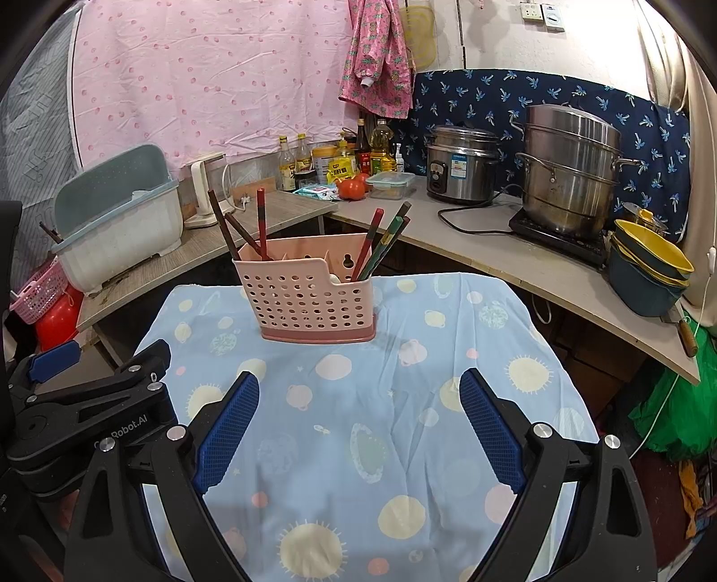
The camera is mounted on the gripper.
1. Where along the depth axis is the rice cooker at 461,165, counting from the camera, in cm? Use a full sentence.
The image puts the rice cooker at 461,165 at a depth of 75.6cm.
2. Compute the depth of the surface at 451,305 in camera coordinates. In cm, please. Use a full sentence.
From the look of it, the surface at 451,305 is 45.6cm from the camera.
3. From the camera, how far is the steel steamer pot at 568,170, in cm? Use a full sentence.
The steel steamer pot at 568,170 sits 44.7cm from the camera.
